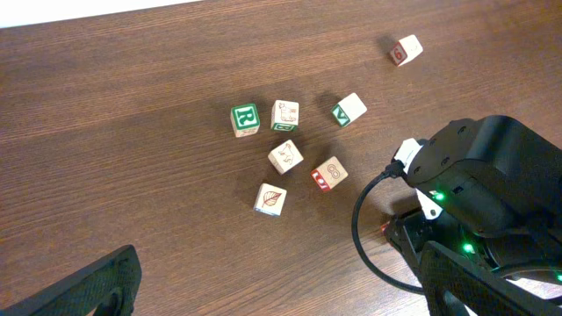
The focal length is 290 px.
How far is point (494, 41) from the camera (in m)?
0.505
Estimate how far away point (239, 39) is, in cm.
40.6
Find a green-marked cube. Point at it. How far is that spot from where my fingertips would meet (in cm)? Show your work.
Where the fingertips would meet: pixel (278, 259), depth ~ 9.5 cm
Green-marked cube: pixel (244, 118), depth ~ 34.9 cm
Forward = object depth - fingertip depth = 34.9 - 9.5 = 25.4 cm
Right of the fingertips ~ -4.5 cm
Down from the fingertips ~ -8.2 cm
Distance = sqrt(forward**2 + right**2 + down**2) = sqrt(25.4**2 + (-4.5)**2 + (-8.2)**2) = 27.1 cm
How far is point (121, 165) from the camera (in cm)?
33.9
